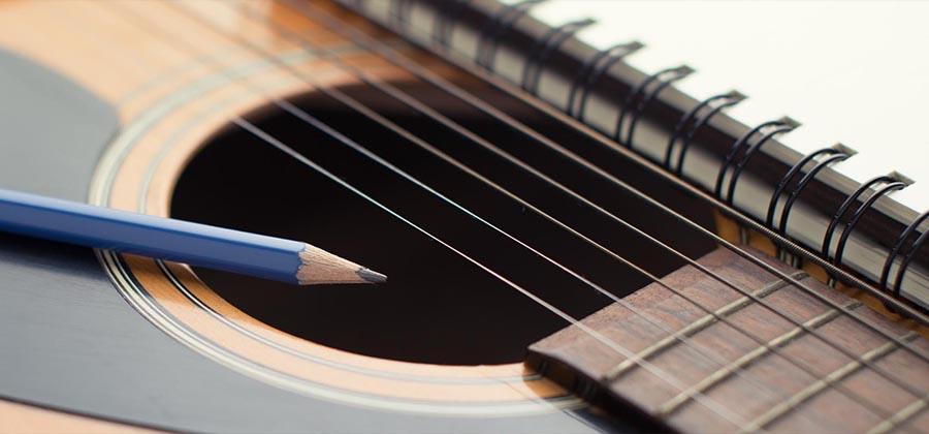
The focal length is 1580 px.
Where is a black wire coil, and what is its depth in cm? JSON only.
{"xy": [747, 154], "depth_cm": 33.5}
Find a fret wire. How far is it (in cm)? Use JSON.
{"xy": [748, 361], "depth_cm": 29.7}
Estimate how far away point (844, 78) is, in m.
0.352
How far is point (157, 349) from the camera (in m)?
0.307
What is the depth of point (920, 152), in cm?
32.7
